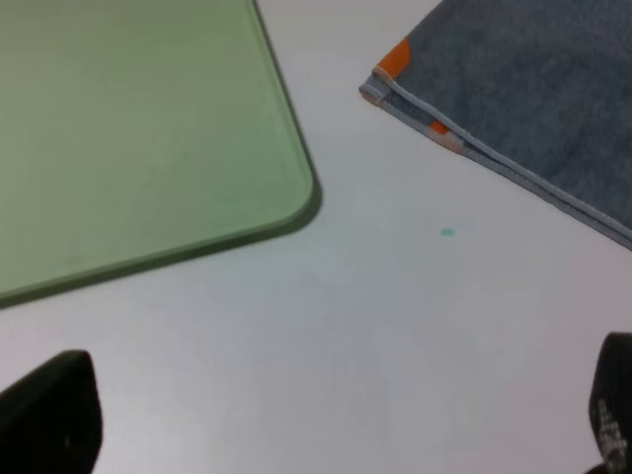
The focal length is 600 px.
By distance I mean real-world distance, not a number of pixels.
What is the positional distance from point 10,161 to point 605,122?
17.50 inches

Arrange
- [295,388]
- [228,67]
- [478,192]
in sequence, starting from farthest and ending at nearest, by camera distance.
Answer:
[228,67] > [478,192] > [295,388]

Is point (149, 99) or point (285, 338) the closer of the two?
point (285, 338)

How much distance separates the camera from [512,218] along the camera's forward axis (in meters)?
0.412

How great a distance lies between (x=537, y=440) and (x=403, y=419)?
2.91 inches

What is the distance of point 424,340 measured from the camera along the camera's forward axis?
37.0 centimetres

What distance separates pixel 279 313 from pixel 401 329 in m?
0.077

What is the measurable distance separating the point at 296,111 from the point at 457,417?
259 mm

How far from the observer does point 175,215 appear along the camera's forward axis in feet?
1.398

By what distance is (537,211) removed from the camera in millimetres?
414

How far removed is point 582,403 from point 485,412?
55mm

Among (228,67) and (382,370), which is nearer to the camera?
(382,370)

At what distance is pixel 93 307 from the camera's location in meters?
0.395

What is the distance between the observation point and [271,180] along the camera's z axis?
438 mm

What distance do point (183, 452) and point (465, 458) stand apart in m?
0.158

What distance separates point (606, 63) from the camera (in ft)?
1.537

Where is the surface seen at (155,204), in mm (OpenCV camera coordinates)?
(-116, -22, 432)

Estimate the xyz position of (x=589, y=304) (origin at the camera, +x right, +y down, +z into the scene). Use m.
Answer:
(0.169, 0.043, 0.376)

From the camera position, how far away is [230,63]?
503 millimetres

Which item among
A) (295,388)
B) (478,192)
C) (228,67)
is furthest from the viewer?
(228,67)

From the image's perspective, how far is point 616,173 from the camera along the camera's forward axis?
16.50 inches

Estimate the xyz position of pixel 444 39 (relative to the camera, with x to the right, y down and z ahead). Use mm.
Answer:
(103, -157, 486)
